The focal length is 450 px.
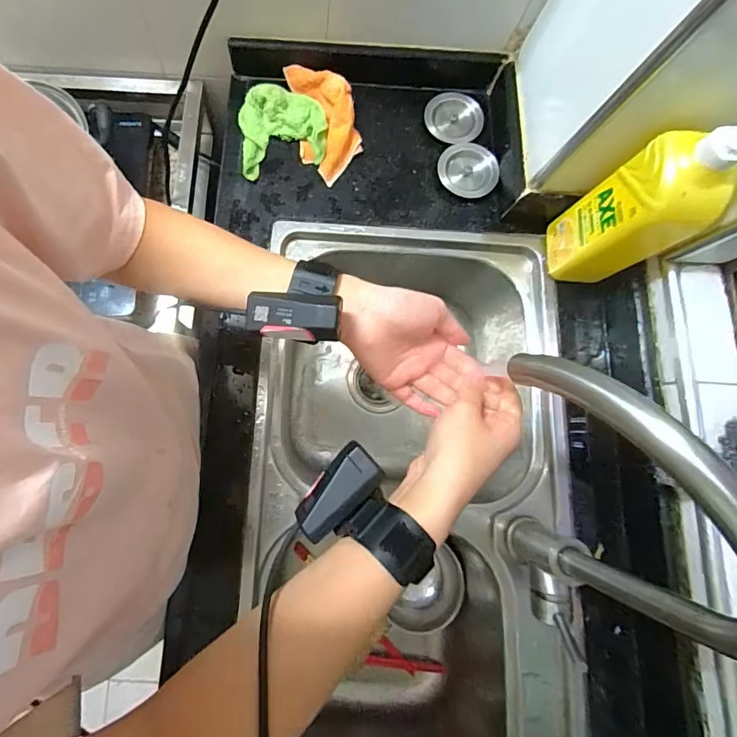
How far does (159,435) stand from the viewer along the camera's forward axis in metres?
0.346

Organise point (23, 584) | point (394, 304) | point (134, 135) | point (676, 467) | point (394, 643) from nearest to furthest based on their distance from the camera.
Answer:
point (23, 584) → point (676, 467) → point (394, 304) → point (134, 135) → point (394, 643)

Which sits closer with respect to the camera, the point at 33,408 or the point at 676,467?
the point at 33,408

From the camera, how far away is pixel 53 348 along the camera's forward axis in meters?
0.215

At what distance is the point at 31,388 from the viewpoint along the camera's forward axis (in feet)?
0.681

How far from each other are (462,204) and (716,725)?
2.019ft

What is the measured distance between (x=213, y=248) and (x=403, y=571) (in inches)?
10.47

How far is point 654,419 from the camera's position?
27.5 cm

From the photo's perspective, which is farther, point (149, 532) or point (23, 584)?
point (149, 532)

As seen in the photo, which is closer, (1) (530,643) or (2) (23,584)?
(2) (23,584)

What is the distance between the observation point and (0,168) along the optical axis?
0.628 feet

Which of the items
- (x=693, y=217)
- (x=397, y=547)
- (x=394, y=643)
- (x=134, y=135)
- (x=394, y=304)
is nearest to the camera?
(x=397, y=547)

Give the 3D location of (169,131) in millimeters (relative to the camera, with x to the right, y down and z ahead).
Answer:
(-342, -409, 689)

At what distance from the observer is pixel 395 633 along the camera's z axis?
778 mm

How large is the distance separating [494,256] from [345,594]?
500mm

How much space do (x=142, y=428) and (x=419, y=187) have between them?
50.5cm

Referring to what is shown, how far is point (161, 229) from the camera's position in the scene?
0.322 meters

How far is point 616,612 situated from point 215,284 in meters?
0.602

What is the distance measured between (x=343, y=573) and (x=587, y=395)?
0.189m

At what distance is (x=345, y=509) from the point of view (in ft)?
1.075

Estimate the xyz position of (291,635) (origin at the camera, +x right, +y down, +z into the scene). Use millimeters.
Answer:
(-51, 159, 292)

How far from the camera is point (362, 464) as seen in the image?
0.332 meters

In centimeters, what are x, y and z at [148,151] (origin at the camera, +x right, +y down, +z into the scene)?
(-37.5, -37.2, 68.1)
